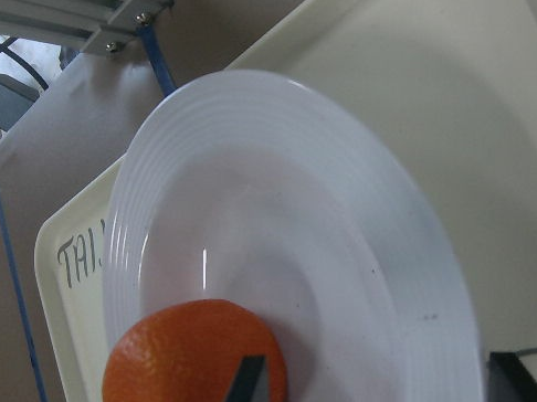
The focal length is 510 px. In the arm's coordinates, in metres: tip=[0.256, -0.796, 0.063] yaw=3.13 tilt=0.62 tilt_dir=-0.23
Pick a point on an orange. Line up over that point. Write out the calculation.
Orange: at (172, 366)
Where the gripper would land: (411, 361)
Error right in the picture ≈ -0.084 m
Error up in the picture ≈ -0.005 m
Picture right, in the arm's axes = (cos(yaw), sin(yaw)) = (cos(3.13), sin(3.13)) = (-1.000, 0.012)
Picture up, in the arm's axes = (-sin(yaw), cos(yaw)) = (-0.012, -1.000)
Move = error right × picture right + error up × picture up = -0.084 × (-1.000, 0.012) + (-0.005) × (-0.012, -1.000) = (0.084, 0.004) m
New position = tip + move = (0.256, -0.796) + (0.084, 0.004) = (0.340, -0.792) m
Length of the move = √(0.084² + 0.004²) = 0.084 m
Lined up already (within 0.02 m)? 0.084 ≥ 0.02, so no
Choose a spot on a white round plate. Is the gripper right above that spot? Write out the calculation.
White round plate: at (259, 198)
Where the gripper would land: (411, 361)
Error right in the picture ≈ -0.084 m
Error up in the picture ≈ 0.060 m
Picture right, in the arm's axes = (cos(yaw), sin(yaw)) = (cos(3.13), sin(3.13)) = (-1.000, 0.012)
Picture up, in the arm's axes = (-sin(yaw), cos(yaw)) = (-0.012, -1.000)
Move = error right × picture right + error up × picture up = -0.084 × (-1.000, 0.012) + 0.060 × (-0.012, -1.000) = (0.083, -0.061) m
New position = tip + move = (0.256, -0.796) + (0.083, -0.061) = (0.339, -0.857) m
Length of the move = √(0.083² + (-0.061)²) = 0.103 m
Lined up (within 0.02 m)? 0.103 ≥ 0.02, so no
